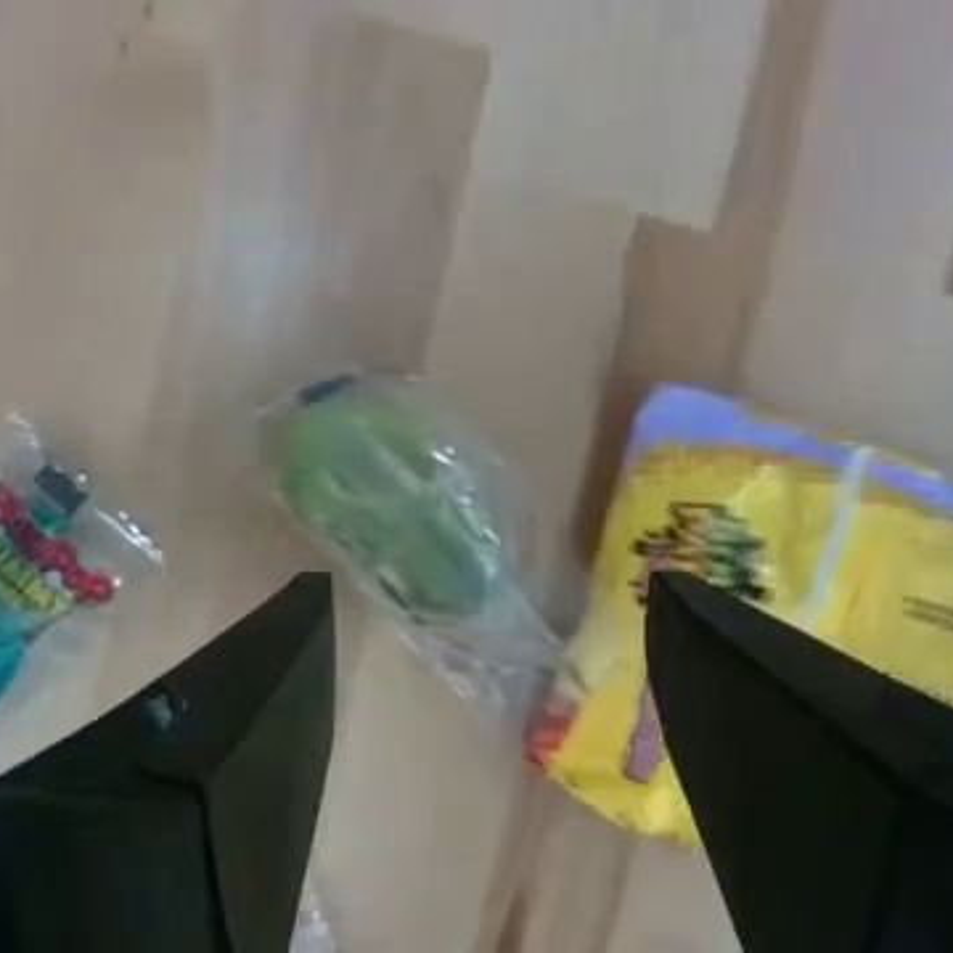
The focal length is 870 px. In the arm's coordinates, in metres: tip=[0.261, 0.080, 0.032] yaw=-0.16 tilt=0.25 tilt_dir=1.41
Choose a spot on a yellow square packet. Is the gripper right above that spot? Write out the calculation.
Yellow square packet: at (888, 557)
Spot straight below the gripper: (493, 550)
Error right in the picture ≈ 0.069 m
Error up in the picture ≈ -0.001 m
Picture right, in the arm's axes = (cos(yaw), sin(yaw)) = (cos(-0.16), sin(-0.16)) = (0.987, -0.159)
Picture up, in the arm's axes = (-sin(yaw), cos(yaw)) = (0.159, 0.987)
Move = error right · picture right + error up · picture up = 0.069 · (0.987, -0.159) + (-0.001) · (0.159, 0.987) = (0.068, -0.012) m
Goal = tip + move = (0.261, 0.080) + (0.068, -0.012) = (0.329, 0.068) m
Length of the move = √(0.068² + (-0.012)²) = 0.069 m
Lined up (within 0.02 m)? 0.069 ≥ 0.02, so no
